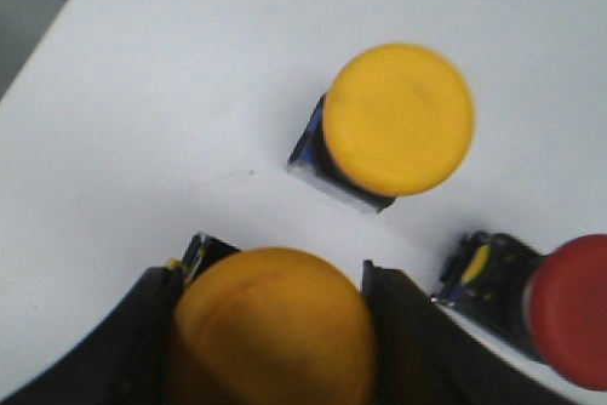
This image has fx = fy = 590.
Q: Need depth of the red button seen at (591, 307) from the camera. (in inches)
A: 5.8 in
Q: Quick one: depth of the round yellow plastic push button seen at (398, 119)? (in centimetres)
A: 14.8 cm
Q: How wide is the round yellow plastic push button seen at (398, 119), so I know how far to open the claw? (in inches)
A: 1.5 in
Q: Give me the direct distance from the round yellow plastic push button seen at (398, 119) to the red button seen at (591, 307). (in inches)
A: 2.6 in
